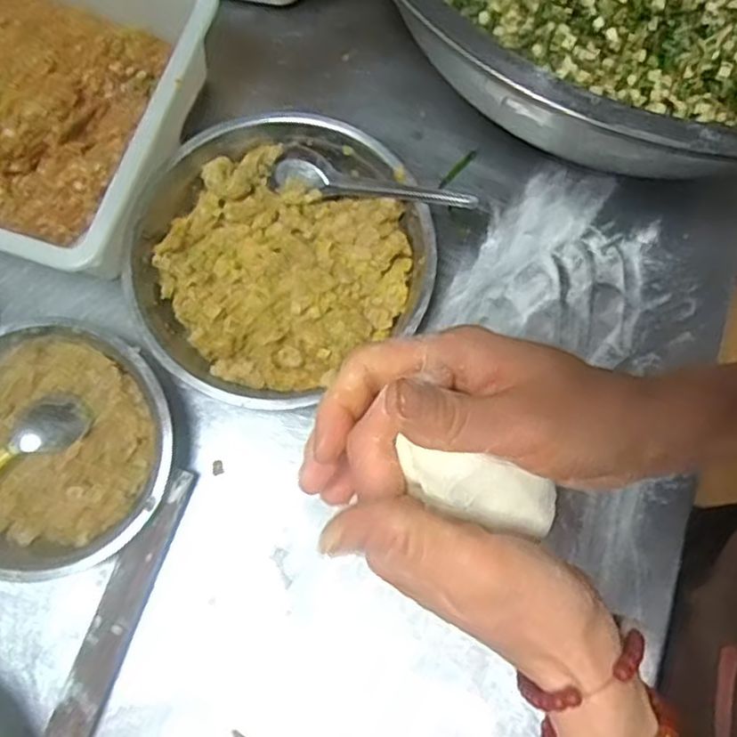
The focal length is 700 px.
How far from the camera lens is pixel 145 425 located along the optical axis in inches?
20.27

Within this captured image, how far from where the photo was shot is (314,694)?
49.1cm

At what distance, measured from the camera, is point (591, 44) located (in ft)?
1.734

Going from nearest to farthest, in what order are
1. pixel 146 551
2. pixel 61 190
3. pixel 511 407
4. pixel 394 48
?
pixel 511 407, pixel 146 551, pixel 61 190, pixel 394 48

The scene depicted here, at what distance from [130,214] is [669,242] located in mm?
424

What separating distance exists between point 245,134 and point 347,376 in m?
0.349

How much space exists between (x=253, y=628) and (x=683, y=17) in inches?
21.83

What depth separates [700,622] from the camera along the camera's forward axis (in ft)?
1.540

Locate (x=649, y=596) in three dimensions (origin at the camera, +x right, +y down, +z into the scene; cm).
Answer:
(20.7, 16.8, 51.5)

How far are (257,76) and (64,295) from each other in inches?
9.91

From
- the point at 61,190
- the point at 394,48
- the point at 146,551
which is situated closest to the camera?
the point at 146,551

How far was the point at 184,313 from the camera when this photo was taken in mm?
519

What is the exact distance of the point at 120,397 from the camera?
1.678 ft

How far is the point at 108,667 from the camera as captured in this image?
1.567 ft

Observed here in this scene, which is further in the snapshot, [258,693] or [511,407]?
[258,693]

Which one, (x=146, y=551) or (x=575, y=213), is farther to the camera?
(x=575, y=213)

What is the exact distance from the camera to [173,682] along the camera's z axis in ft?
1.621

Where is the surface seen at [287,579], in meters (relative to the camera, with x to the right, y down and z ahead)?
(-0.058, 0.153, 0.506)

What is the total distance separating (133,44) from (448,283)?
0.310 meters

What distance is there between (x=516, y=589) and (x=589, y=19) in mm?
476

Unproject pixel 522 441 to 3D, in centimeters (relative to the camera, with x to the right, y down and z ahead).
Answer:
(5.1, 2.4, 23.0)

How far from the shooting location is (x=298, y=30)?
24.24 inches

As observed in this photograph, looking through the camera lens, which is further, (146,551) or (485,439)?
(146,551)
